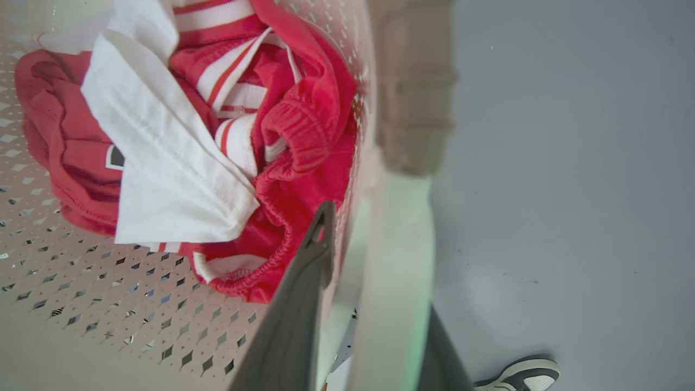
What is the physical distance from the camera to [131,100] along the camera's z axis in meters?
0.134

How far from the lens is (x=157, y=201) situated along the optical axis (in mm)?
155

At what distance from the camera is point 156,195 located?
0.154 m

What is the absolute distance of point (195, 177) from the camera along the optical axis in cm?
14.8

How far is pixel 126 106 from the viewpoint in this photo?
0.440 feet

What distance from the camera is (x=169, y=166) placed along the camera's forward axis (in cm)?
14.7

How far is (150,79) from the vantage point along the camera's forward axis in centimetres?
13.8

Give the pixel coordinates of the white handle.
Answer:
[396, 260]

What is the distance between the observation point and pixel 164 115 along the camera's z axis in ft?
0.459
